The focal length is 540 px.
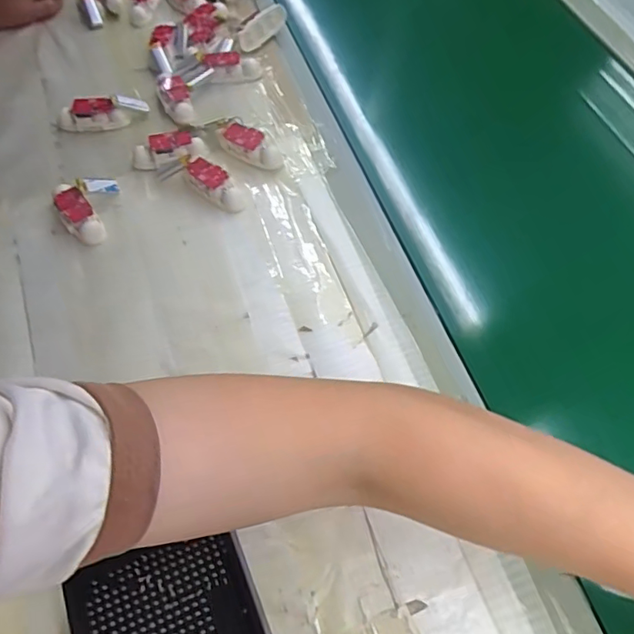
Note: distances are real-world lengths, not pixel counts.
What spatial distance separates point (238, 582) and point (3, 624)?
0.395 feet

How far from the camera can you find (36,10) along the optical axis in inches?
26.75

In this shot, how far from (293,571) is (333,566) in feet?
0.076

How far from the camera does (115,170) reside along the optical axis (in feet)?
1.582

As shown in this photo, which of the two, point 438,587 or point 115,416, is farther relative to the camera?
point 438,587

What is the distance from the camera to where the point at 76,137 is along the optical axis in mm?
521

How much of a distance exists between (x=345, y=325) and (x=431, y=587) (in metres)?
0.176

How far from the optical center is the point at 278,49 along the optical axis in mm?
587

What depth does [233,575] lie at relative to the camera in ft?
0.981

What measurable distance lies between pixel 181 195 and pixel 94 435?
32.4 centimetres

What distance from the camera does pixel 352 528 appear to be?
0.324m

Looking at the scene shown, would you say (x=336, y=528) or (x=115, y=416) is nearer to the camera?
(x=115, y=416)

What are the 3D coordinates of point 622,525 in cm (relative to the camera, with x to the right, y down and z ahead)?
(12.2, 8.3, 21.7)

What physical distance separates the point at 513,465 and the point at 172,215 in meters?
0.349

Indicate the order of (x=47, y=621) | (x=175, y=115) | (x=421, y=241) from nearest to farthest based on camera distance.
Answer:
1. (x=47, y=621)
2. (x=421, y=241)
3. (x=175, y=115)

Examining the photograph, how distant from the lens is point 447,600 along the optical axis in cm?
30.4

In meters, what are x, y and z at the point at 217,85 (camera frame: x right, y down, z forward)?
(-0.100, -0.233, 0.545)

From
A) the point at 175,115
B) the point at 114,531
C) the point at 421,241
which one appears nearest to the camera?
the point at 114,531

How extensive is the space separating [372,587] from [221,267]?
24.5 centimetres

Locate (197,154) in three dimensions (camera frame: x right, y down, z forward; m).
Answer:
(-0.103, -0.140, 0.467)

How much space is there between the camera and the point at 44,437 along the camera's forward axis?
178 mm

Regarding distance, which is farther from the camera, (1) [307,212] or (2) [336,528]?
(1) [307,212]

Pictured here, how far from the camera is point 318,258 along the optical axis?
42.7 cm
